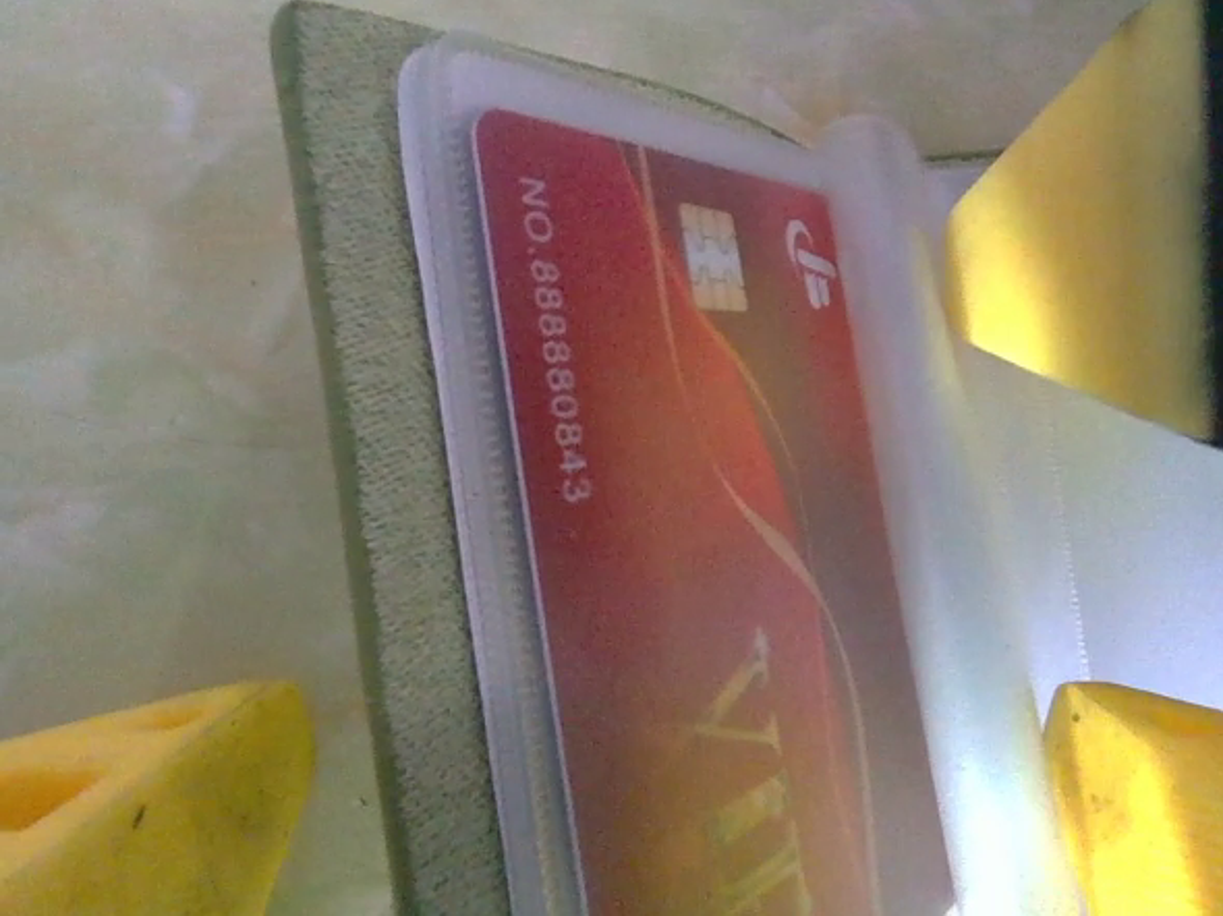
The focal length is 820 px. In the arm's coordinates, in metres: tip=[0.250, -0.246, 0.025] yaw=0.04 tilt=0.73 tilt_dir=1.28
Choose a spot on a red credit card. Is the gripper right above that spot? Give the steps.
Red credit card: at (738, 728)
Going straight down, the gripper lands at: (672, 672)
Gap right in the picture ≈ 0.002 m
Gap up in the picture ≈ -0.003 m
Picture right, in the arm's axes = (cos(yaw), sin(yaw)) = (cos(0.04), sin(0.04)) = (0.999, 0.040)
Picture up, in the arm's axes = (-sin(yaw), cos(yaw)) = (-0.040, 0.999)
Move = gap right * picture right + gap up * picture up = 0.002 * (0.999, 0.040) + (-0.003) * (-0.040, 0.999) = (0.002, -0.003) m
Goal = tip + move = (0.250, -0.246) + (0.002, -0.003) = (0.252, -0.249) m
Distance to move = sqrt(0.002^2 + (-0.003)^2) = 0.004 m
Lined up (within 0.02 m)? 0.004 < 0.02, so yes
